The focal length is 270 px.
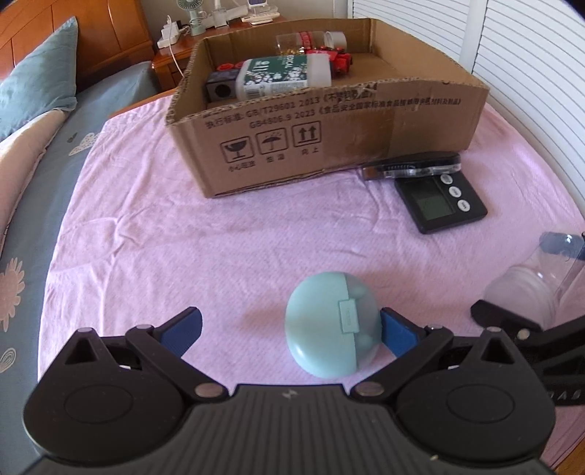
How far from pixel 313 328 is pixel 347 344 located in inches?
0.71

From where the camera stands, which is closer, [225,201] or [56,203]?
[225,201]

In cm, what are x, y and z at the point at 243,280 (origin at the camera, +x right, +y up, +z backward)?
(-2.9, -2.3, -17.5)

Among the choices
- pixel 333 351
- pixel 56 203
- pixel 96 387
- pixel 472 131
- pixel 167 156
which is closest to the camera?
pixel 96 387

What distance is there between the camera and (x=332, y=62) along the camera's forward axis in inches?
10.03

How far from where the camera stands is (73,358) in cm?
6.1

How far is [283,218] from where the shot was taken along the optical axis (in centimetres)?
19.4

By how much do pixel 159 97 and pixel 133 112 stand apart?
0.151 feet

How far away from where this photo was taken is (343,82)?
10.67 inches

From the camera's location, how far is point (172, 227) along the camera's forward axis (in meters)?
0.203

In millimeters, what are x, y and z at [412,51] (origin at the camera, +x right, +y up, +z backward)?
(146, 230, -237)

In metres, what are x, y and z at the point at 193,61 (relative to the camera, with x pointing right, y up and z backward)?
(-0.100, 0.195, -0.226)

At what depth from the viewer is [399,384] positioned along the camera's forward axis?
0.059 metres

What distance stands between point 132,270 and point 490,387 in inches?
8.76

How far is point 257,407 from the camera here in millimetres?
53

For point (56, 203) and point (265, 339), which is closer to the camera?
point (265, 339)

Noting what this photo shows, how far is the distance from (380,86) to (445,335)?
0.501ft

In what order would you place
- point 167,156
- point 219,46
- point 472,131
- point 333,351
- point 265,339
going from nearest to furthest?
point 333,351 → point 265,339 → point 472,131 → point 167,156 → point 219,46

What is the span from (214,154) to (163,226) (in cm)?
7.7

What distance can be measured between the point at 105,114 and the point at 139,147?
45.8 cm

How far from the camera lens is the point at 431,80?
0.480ft

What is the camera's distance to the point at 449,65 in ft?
0.614

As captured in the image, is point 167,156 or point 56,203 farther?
point 56,203
